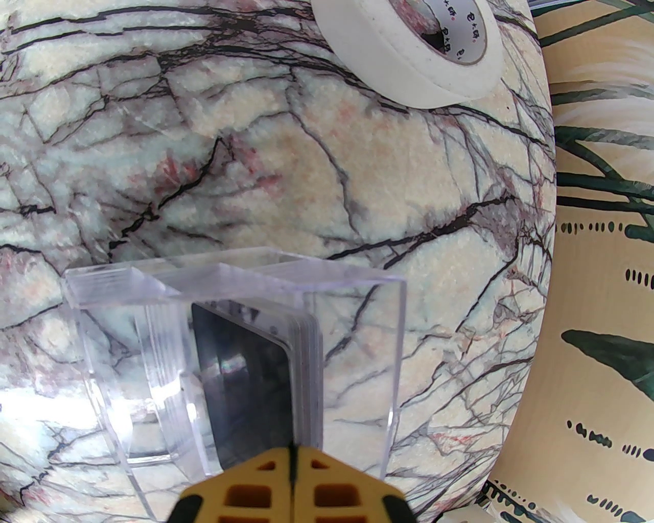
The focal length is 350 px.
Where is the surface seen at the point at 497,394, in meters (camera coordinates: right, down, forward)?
(0.189, 0.122, 0.259)

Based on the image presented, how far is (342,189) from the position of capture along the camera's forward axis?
0.526ft

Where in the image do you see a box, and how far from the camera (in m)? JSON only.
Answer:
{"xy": [352, 327], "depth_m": 0.176}

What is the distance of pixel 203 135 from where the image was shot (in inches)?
5.19

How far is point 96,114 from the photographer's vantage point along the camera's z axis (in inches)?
4.41

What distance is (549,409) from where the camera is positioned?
301 millimetres

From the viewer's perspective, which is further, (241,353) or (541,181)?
(541,181)

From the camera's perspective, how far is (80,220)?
0.118 meters

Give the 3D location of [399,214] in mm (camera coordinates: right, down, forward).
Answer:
(56, -27, 176)

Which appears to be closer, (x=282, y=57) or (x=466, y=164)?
(x=282, y=57)

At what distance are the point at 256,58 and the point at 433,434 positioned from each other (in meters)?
0.277

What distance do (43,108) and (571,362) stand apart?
1.642ft

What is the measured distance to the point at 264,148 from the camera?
14.3cm

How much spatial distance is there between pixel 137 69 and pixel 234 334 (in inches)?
4.55

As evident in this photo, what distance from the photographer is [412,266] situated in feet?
0.607

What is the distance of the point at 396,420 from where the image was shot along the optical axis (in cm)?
20.6

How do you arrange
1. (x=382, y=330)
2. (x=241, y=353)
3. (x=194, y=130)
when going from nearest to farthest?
(x=241, y=353), (x=194, y=130), (x=382, y=330)

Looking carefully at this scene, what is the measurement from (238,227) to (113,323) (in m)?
0.069
